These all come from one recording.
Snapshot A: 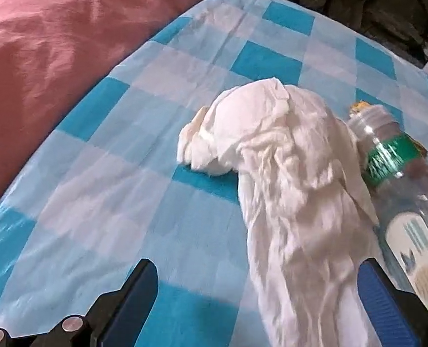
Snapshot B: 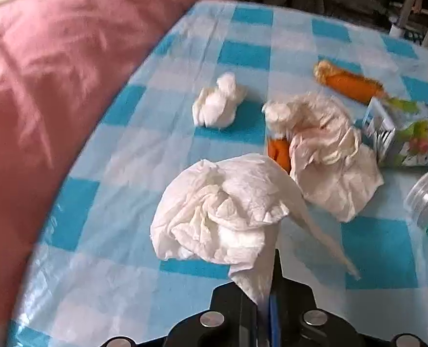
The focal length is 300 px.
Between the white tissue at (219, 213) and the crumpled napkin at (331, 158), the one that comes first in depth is the white tissue.
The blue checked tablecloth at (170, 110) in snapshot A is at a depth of 192 mm.
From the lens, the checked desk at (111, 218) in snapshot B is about 186 mm away.
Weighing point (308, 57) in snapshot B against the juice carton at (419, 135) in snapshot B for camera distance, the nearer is the juice carton at (419, 135) in snapshot B.
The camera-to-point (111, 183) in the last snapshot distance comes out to 203 mm.
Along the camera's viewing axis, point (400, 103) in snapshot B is 215 mm out.
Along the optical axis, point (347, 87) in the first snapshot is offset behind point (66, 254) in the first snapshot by 119 mm.
